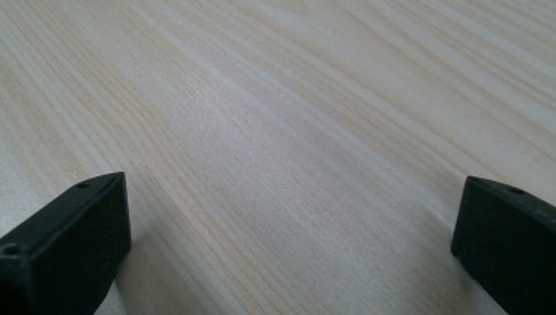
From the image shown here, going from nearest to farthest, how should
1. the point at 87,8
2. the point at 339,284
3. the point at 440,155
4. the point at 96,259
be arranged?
the point at 96,259
the point at 339,284
the point at 440,155
the point at 87,8

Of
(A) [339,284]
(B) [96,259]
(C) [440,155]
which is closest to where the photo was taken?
(B) [96,259]

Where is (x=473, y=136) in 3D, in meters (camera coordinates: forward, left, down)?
(0.119, -0.065, -0.007)

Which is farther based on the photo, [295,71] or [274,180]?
[295,71]

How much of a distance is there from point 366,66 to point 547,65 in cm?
6.9

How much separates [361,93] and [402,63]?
2.3cm

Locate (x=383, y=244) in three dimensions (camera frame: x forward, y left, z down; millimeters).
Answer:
(99, -30, 25)

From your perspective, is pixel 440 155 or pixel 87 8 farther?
pixel 87 8

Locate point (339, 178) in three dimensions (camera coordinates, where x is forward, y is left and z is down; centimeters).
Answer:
(10.8, -1.9, 0.7)

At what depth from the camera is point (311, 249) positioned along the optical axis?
9.7cm

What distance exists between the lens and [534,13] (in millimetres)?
149

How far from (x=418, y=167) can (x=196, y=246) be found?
7.3 centimetres

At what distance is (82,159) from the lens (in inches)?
4.17

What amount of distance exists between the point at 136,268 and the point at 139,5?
0.109 metres

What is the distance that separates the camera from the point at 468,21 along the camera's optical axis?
14.5 centimetres

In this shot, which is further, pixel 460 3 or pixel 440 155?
pixel 460 3

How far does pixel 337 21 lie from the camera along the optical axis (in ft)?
0.464

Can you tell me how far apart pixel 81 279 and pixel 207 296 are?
0.035m

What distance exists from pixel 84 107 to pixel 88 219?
6.6 centimetres

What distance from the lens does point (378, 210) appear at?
0.104m

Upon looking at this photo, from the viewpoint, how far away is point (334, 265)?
0.096 metres

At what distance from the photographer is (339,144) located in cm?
11.4

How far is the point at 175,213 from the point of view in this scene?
0.100 m
